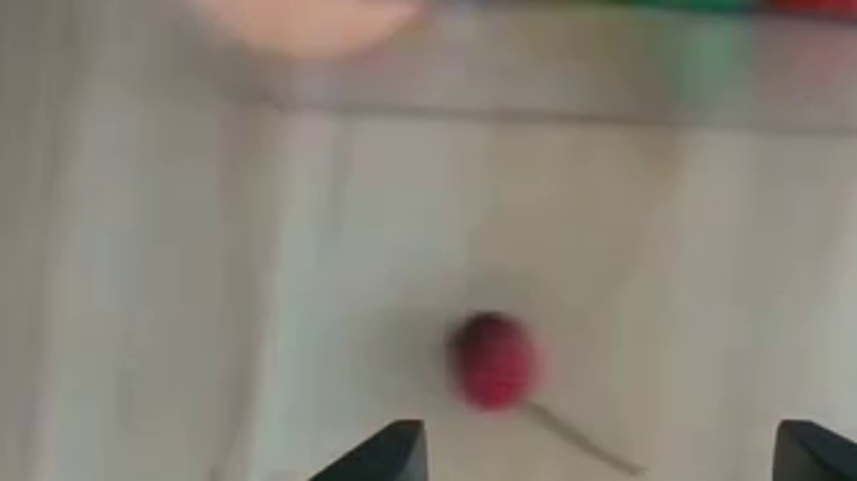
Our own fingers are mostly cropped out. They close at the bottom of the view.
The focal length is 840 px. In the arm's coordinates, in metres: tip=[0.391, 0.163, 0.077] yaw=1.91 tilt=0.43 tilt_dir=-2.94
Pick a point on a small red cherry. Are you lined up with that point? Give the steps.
Small red cherry: at (492, 359)
Where the gripper would land: (566, 417)
Error right in the picture ≈ -0.017 m
Error up in the picture ≈ 0.013 m
Picture right, in the arm's axes = (cos(yaw), sin(yaw)) = (cos(1.91), sin(1.91)) = (-0.333, 0.943)
Picture up, in the arm's axes = (-sin(yaw), cos(yaw)) = (-0.943, -0.333)
Move = error right · picture right + error up · picture up = -0.017 · (-0.333, 0.943) + 0.013 · (-0.943, -0.333) = (-0.007, -0.020) m
Goal = tip + move = (0.391, 0.163) + (-0.007, -0.020) = (0.384, 0.143) m
Length of the move = √((-0.007)² + (-0.020)²) = 0.021 m
Lined up (within 0.02 m)? 0.021 ≥ 0.02, so no
